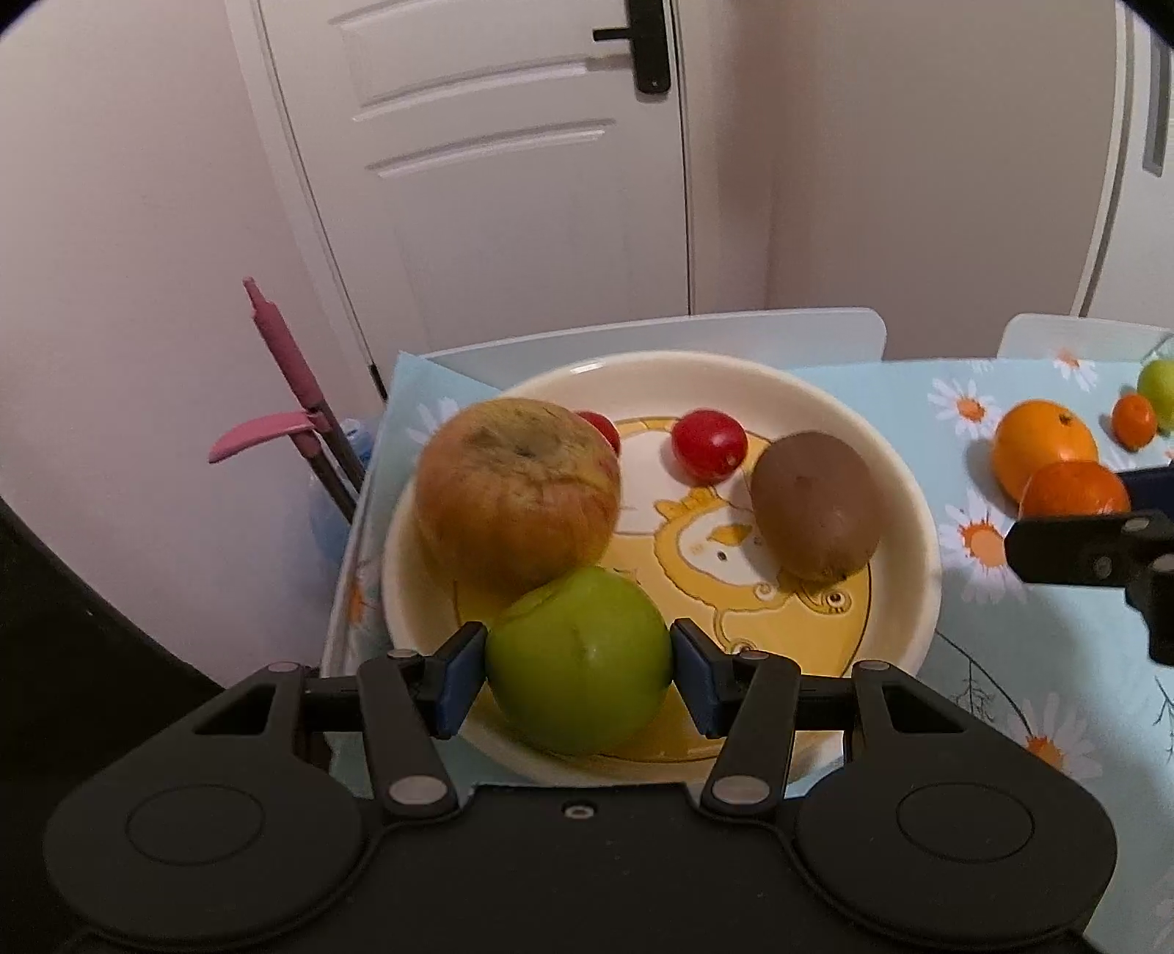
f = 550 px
The estimated width of the green apple at [580, 657] is 4.7 cm.
